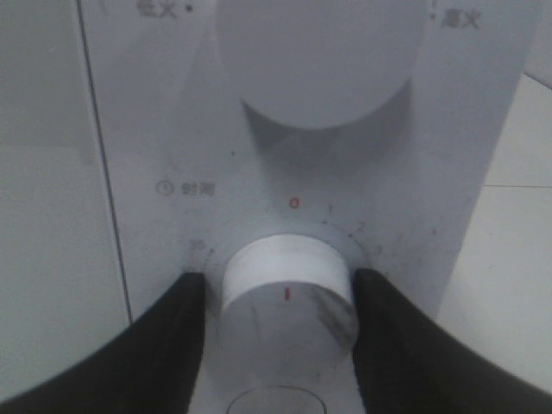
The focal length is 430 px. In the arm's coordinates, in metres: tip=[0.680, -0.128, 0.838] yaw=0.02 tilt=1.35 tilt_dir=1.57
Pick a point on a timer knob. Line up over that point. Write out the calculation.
Timer knob: at (287, 297)
Spot straight below the gripper: (276, 303)
Gap right in the picture ≈ 0.001 m
Gap up in the picture ≈ -0.010 m
Picture right, in the arm's axes = (cos(yaw), sin(yaw)) = (cos(0.02), sin(0.02)) = (1.000, 0.020)
Picture up, in the arm's axes = (-sin(yaw), cos(yaw)) = (-0.020, 1.000)
Move = gap right * picture right + gap up * picture up = 0.001 * (1.000, 0.020) + (-0.010) * (-0.020, 1.000) = (0.001, -0.010) m
Target = tip + move = (0.680, -0.128) + (0.001, -0.010) = (0.681, -0.138) m
Length of the move = sqrt(0.001^2 + (-0.010)^2) = 0.010 m
Lined up to begin with (within 0.02 m)? 0.010 < 0.02, so yes
